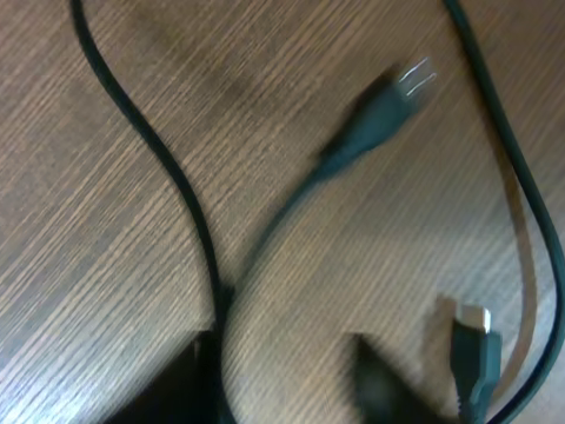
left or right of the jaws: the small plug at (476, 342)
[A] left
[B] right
B
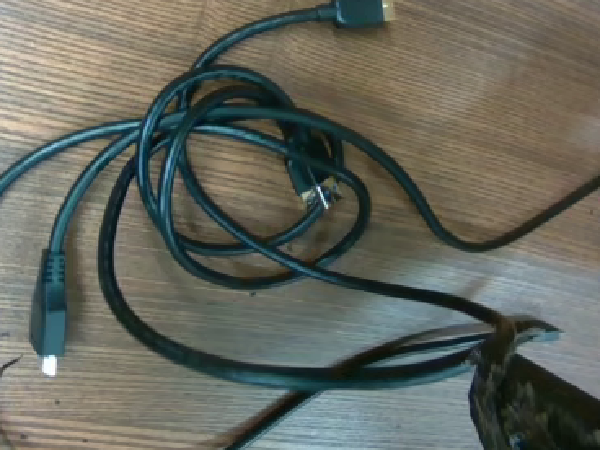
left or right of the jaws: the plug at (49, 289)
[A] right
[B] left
B
